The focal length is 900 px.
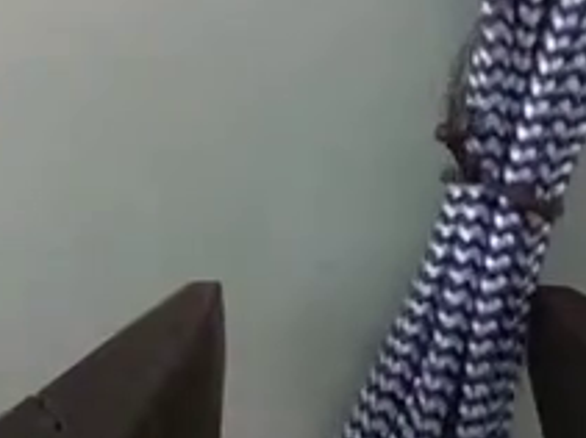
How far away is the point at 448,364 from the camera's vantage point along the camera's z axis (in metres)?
0.12

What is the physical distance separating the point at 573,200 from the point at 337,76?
0.04 meters

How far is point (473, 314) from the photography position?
0.11m

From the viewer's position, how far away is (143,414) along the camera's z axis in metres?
0.07

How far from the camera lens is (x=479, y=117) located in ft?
0.36

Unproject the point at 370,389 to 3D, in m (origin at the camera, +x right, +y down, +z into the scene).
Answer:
(0.011, 0.023, 0.125)

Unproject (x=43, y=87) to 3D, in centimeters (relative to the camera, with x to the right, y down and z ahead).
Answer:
(-3.5, -1.8, 12.5)

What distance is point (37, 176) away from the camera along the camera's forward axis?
128mm

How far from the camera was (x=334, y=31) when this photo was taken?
0.401ft

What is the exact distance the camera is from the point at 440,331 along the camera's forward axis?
116 millimetres

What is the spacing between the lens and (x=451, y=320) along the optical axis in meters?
0.12

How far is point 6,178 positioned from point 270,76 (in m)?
0.04

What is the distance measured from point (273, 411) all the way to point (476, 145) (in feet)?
0.17

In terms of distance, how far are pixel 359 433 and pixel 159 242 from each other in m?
0.04

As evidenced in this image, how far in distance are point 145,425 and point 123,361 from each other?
12 millimetres

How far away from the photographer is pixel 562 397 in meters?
0.10

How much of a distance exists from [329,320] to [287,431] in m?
0.02

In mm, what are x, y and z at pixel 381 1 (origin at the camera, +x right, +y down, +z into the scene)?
(12, -30, 121)
